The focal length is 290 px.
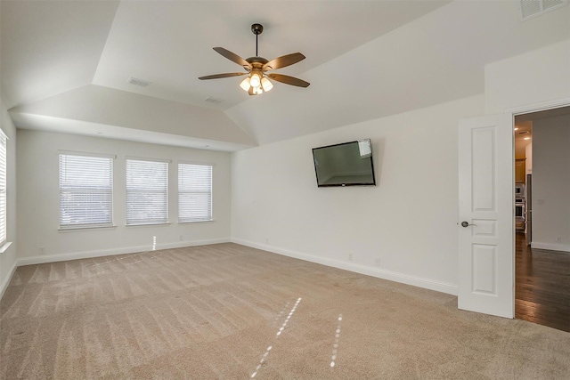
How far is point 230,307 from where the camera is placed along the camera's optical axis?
3.45 m

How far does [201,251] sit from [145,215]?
1586 millimetres

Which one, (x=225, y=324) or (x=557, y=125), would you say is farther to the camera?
(x=557, y=125)

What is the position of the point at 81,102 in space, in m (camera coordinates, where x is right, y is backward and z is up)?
(-3.28, -4.70, 1.41)

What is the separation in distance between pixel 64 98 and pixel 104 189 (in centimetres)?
231

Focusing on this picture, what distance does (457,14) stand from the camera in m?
2.86

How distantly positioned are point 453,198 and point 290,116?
10.3 feet

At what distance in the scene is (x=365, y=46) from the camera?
11.8ft

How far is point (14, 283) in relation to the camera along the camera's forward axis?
4293mm

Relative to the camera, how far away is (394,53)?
3.54 metres

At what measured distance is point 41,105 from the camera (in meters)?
4.42

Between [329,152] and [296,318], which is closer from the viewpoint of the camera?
[296,318]

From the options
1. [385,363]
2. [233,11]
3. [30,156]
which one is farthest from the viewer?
[30,156]

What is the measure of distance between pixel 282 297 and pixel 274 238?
3.07 metres

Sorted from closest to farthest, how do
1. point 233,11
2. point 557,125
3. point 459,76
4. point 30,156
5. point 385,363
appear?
point 385,363 → point 233,11 → point 459,76 → point 30,156 → point 557,125

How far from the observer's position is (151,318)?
10.4 ft

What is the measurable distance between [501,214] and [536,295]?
1574 millimetres

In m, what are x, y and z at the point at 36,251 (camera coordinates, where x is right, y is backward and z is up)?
(-4.75, -5.56, -1.17)

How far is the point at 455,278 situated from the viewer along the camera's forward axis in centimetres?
386

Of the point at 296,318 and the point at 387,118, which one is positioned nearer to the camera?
the point at 296,318

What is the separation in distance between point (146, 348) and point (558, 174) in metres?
8.60

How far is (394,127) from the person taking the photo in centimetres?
457

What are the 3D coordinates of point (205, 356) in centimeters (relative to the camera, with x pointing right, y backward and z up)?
(-65, -239, -137)
